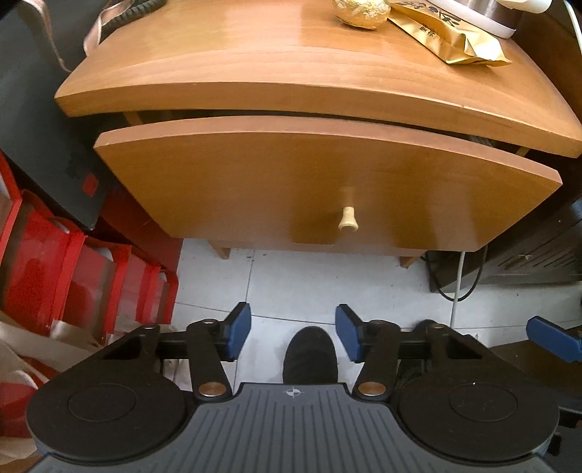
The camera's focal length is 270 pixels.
The pale wooden knob at (349, 219) sits 8.1 inches from the camera.
From the camera's viewpoint, the closer of the spot at (445, 413) and the spot at (309, 317) is the spot at (445, 413).
When the spot at (197, 182) and the spot at (356, 80) are compared by distance to the camera, the closer is the spot at (356, 80).
The spot at (91, 293) lies at roughly 11.2 inches from the camera.
In this image, the depth of the spot at (336, 263) is roughly 22.3 inches.
